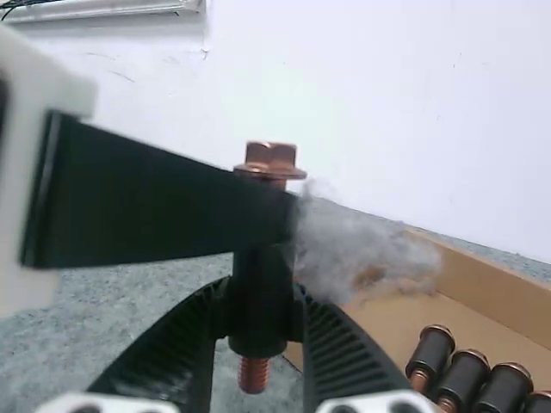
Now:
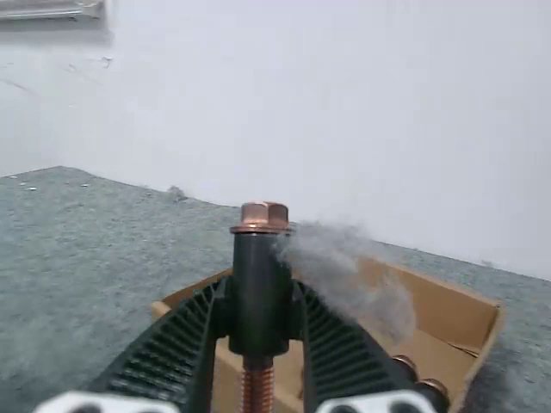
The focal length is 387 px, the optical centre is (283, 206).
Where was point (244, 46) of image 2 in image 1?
[338, 35]
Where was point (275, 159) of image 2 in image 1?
[361, 150]
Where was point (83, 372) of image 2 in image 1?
hidden
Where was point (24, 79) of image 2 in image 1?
[130, 70]
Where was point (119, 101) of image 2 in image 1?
[213, 91]
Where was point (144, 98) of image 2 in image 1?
[236, 88]
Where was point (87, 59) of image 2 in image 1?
[187, 52]
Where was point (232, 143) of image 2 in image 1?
[319, 133]
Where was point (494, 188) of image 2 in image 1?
out of view
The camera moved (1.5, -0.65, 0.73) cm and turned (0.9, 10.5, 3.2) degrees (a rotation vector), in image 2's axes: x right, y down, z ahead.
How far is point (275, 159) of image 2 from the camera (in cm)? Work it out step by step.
In image 1: (361, 150)
Lens distortion: small
Without the rotation = (361, 150) rotated by (-0.9, -10.5, -3.2) degrees = (286, 155)
Parallax in x = 286 - 275 = 11 px
Pixels from centre = 286 - 283 = 3 px
Depth = (focal length * move right - pixels from centre * move ahead) / parallax = (387 * 1.5 - 3 * 0.73) / 11 = (580.5 - 2.19) / 11 = 578.31 / 11 = 52.6 cm
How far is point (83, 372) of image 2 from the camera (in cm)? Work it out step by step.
In image 1: hidden, so can't triangulate
Depth ~ 24.1 cm
